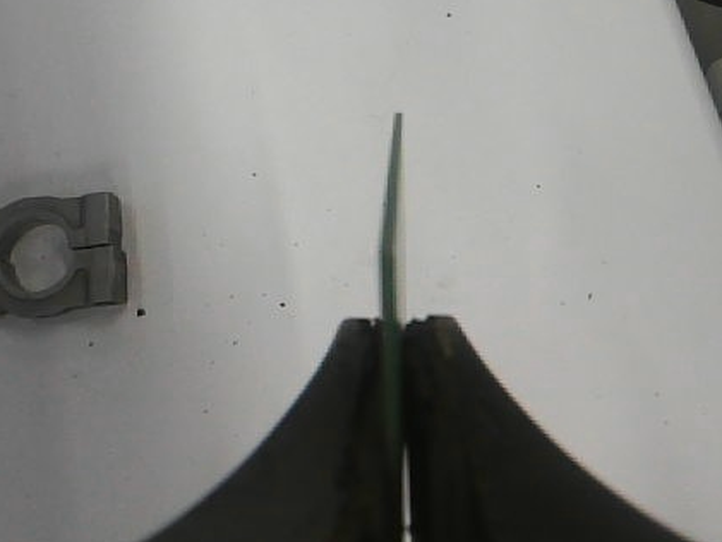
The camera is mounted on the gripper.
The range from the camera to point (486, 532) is 2.7 inches.
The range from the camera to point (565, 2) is 11.8 inches.
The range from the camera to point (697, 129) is 11.4 inches.
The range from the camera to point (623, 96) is 11.5 inches.
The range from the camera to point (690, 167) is 11.3 inches.
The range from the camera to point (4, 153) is 12.0 inches.
